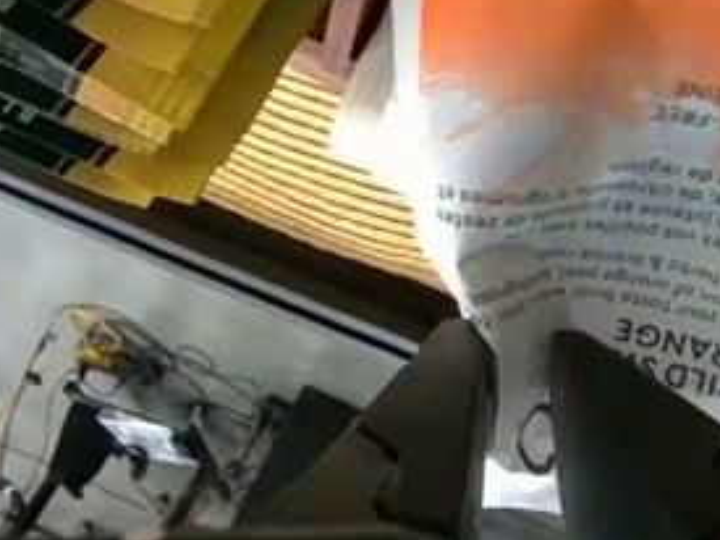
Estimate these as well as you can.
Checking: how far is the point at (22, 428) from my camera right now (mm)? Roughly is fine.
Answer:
about 3249 millimetres
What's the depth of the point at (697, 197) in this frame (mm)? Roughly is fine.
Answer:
about 94 millimetres
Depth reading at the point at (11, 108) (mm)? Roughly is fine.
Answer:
about 104 millimetres
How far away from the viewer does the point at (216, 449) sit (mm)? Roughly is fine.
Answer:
about 2742 millimetres
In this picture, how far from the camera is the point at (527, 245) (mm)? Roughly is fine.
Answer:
about 100 millimetres
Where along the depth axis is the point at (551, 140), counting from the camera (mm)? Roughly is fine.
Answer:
about 96 millimetres
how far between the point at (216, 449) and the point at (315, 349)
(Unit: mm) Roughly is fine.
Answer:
about 677 millimetres
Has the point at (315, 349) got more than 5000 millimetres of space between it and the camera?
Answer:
no
